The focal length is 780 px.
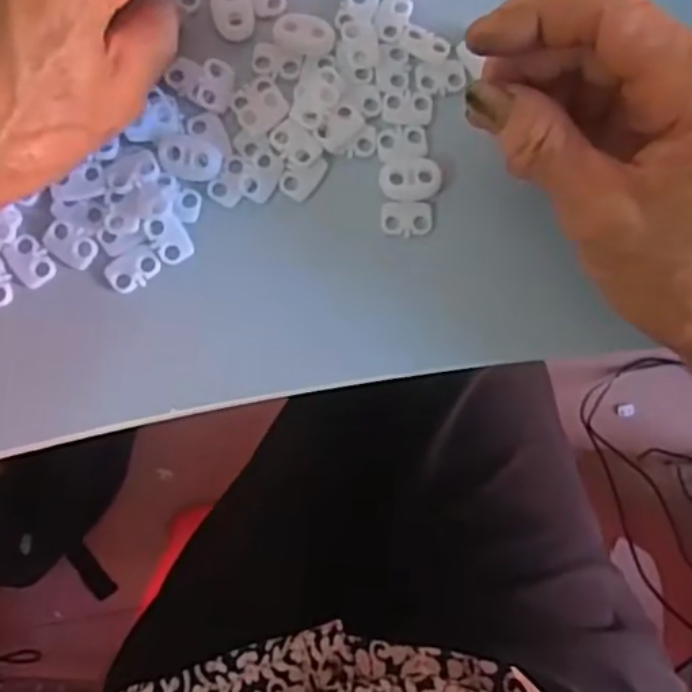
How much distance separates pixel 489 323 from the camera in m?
0.281

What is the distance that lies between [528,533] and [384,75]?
247mm

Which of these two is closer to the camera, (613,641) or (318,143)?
(318,143)

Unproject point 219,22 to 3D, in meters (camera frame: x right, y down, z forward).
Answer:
(-0.046, -0.117, 0.279)

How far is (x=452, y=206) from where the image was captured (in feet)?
0.912

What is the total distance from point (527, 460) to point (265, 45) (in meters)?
0.251

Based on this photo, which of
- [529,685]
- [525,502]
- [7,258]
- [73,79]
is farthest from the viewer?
[525,502]

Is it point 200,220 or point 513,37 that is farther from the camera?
point 200,220

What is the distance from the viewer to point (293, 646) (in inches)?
15.29

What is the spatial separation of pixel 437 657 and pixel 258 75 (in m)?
0.276

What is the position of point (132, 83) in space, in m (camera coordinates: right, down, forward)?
(-0.065, -0.081, 0.239)

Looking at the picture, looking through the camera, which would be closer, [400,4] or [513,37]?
[513,37]

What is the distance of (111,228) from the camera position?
0.274 metres

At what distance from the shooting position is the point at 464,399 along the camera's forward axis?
0.417 meters

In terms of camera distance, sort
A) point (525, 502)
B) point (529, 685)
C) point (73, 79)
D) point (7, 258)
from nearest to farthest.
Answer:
1. point (73, 79)
2. point (7, 258)
3. point (529, 685)
4. point (525, 502)

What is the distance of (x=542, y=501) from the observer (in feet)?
1.357

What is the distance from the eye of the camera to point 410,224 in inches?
10.98

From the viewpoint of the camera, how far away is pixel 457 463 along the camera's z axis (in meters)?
0.416

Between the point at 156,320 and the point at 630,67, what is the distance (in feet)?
0.565

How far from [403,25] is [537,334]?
4.87 inches

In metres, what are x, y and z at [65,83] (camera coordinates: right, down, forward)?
(-0.077, -0.072, 0.215)

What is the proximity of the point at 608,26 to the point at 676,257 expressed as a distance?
0.067m

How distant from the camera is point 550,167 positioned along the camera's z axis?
0.230m
